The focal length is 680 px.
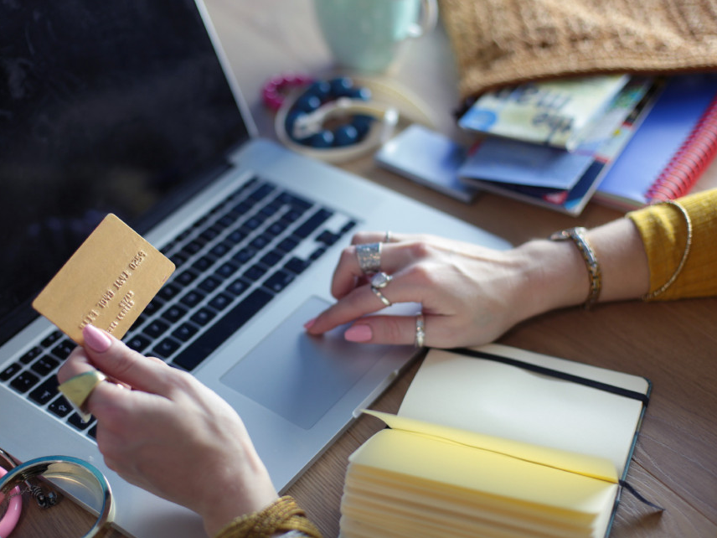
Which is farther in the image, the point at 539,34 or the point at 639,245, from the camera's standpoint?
the point at 539,34

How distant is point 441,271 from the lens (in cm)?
76

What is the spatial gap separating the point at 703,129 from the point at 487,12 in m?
0.39

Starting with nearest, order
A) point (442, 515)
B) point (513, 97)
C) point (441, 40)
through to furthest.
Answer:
point (442, 515)
point (513, 97)
point (441, 40)

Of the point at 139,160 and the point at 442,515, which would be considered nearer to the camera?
the point at 442,515

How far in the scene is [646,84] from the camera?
1.06 meters

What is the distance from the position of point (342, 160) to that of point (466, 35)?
300 millimetres

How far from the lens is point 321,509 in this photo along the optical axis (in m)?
0.65

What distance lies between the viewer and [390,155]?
1031 mm

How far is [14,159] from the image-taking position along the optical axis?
755 millimetres

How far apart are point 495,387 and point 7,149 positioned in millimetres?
598

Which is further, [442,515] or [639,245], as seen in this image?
[639,245]

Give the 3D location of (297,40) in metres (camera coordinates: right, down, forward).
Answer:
(-0.11, -0.42, 1.26)

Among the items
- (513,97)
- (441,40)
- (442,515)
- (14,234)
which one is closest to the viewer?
(442,515)

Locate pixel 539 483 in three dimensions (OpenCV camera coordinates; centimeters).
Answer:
(15, 18, 57)

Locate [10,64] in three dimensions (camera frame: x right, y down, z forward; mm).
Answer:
(-386, -227, 736)

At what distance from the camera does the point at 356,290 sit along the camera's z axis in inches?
30.5

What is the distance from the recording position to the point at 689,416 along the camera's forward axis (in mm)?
710

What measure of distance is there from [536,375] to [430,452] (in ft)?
0.63

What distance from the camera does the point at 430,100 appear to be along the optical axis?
3.71 ft

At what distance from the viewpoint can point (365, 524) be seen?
59cm

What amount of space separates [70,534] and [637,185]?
2.62ft

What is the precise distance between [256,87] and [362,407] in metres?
0.67
